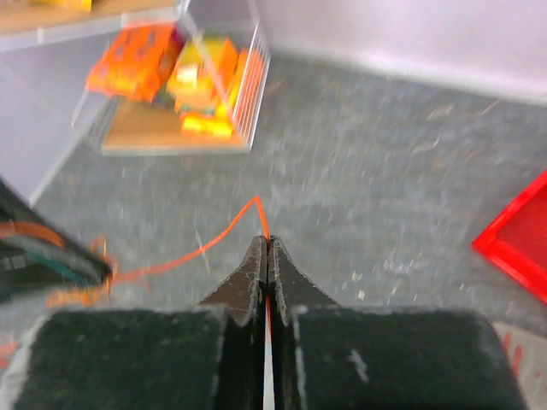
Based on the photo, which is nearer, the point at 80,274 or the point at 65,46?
the point at 80,274

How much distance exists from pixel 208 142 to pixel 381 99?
11.39 inches

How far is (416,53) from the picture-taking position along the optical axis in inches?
20.69

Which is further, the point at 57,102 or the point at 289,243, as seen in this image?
the point at 57,102

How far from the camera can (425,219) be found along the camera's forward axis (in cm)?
43.6

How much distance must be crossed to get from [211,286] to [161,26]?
0.434 meters

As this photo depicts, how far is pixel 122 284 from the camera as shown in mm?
504

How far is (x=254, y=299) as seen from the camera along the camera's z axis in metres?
0.083

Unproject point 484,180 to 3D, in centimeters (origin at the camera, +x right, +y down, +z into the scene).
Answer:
(28.1, -3.3, 43.8)

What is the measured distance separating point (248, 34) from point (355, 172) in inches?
11.65

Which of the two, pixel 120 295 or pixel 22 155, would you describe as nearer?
pixel 120 295

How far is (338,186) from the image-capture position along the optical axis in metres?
0.484

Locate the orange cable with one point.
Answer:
(226, 231)

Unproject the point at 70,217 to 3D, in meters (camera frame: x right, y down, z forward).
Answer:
(-0.354, 0.021, 0.583)

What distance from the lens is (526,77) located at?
0.476 meters

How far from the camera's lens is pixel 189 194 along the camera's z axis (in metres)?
0.542

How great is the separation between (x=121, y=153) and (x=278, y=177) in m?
0.309

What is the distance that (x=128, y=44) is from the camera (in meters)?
0.549
